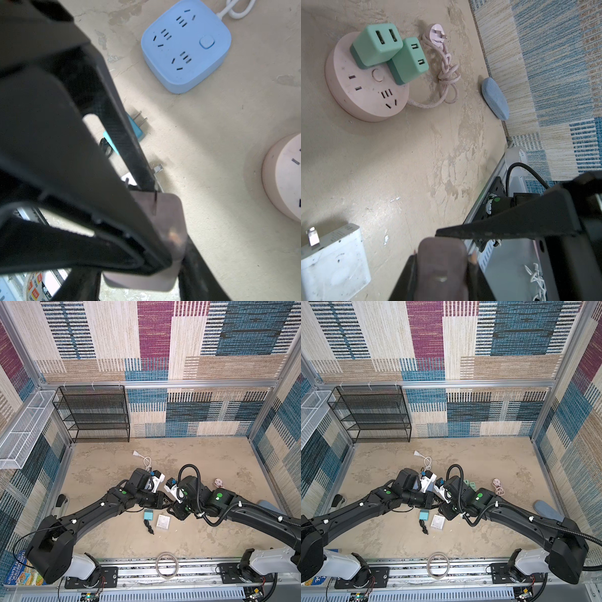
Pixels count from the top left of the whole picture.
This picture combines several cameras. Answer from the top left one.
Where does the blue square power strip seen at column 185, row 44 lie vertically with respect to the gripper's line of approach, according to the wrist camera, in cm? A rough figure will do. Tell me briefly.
You need 10 centimetres up.
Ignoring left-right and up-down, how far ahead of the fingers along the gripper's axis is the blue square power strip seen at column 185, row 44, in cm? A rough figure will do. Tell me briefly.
Roughly 19 centimetres ahead of the tips.
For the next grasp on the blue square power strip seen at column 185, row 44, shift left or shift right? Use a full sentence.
It's right for the blue square power strip seen at column 185, row 44.
